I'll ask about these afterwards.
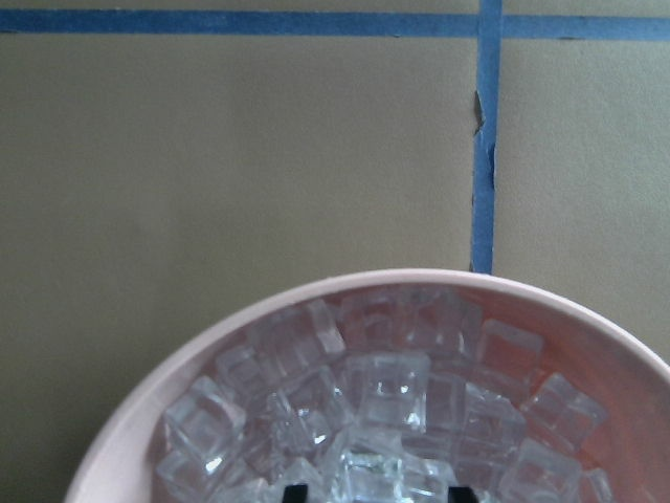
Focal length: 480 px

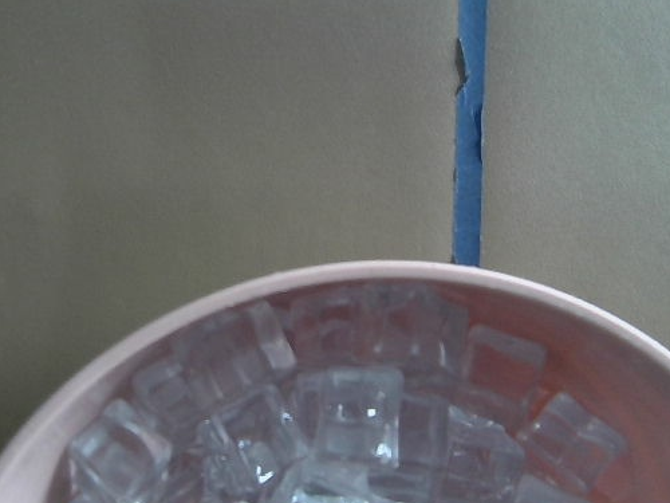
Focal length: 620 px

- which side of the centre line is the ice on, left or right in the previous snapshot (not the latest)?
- Right
